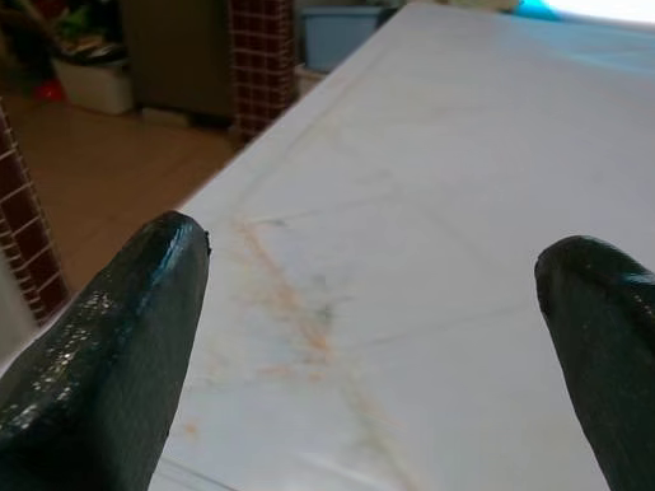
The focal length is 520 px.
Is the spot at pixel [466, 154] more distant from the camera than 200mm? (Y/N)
Y
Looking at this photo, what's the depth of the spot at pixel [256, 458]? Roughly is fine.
196mm
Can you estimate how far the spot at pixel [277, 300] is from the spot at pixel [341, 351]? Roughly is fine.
44mm
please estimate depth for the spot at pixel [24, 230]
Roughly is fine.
687mm
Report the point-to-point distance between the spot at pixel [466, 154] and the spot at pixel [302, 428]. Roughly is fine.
257mm
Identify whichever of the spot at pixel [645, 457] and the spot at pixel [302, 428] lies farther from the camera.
The spot at pixel [302, 428]
